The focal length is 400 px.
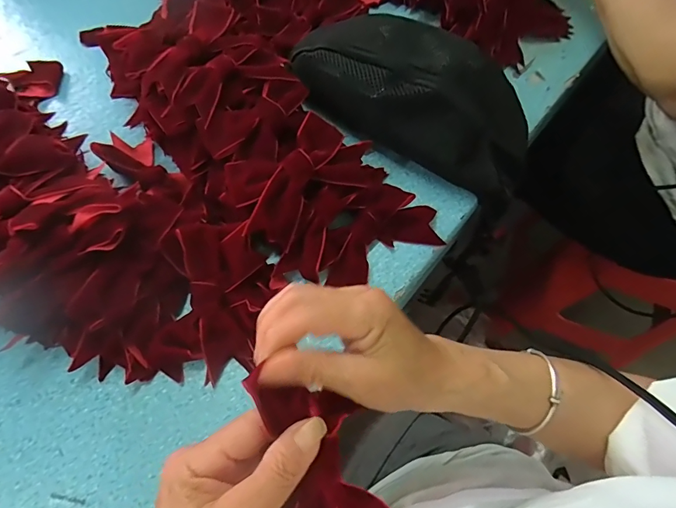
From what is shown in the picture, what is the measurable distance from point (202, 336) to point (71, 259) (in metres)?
0.112

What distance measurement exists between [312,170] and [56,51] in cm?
39.6

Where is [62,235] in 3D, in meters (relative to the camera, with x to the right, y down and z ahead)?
(-0.208, -0.014, 0.298)

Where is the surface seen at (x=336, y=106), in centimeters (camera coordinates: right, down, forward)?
(-0.2, -16.1, 43.1)

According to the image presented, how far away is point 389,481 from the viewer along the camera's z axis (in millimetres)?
386

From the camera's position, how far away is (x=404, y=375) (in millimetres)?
226

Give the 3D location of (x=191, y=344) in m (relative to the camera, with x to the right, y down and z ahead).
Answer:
(-0.119, 0.073, 0.322)

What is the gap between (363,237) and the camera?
0.371m

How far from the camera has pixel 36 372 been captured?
0.322 m

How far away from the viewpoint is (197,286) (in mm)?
326

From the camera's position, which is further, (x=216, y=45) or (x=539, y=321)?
(x=539, y=321)

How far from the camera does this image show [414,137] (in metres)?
0.394

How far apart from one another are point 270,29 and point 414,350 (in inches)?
17.34

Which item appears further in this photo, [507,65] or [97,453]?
[507,65]

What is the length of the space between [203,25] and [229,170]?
17.2 cm

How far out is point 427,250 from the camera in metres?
0.381

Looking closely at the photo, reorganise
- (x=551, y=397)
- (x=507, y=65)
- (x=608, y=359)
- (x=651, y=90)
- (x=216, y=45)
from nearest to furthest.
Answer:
(x=551, y=397) → (x=216, y=45) → (x=651, y=90) → (x=507, y=65) → (x=608, y=359)

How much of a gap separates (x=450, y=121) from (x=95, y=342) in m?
0.360

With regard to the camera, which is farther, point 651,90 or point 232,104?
point 651,90

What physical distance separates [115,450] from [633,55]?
0.642m

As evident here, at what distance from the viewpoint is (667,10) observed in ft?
1.380

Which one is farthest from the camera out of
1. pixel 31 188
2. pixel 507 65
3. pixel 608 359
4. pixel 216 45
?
pixel 608 359

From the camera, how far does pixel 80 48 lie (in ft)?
1.614
